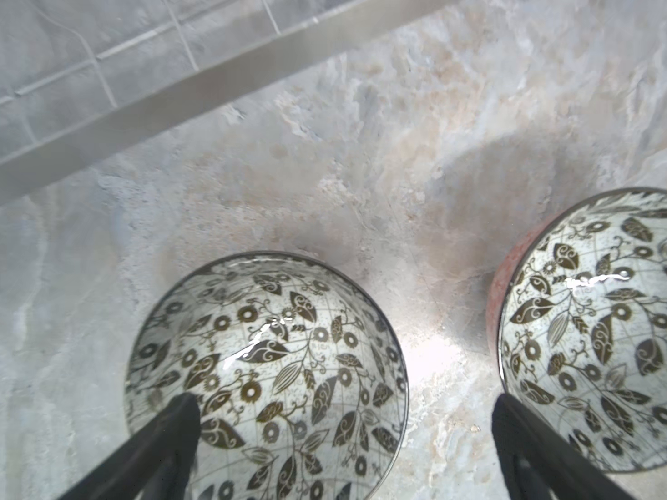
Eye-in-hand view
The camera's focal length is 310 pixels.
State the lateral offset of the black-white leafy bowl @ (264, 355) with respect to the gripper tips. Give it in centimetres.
4.8 to the left
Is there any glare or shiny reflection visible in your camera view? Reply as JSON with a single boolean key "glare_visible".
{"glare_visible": true}
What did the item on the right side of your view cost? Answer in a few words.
Can't tell from the photo.
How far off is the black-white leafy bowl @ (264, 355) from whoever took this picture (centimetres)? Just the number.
17.8
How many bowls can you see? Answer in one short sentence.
I can see two bowls.
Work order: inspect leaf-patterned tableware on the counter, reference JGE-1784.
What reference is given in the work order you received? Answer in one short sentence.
The reference is JGE-1784.
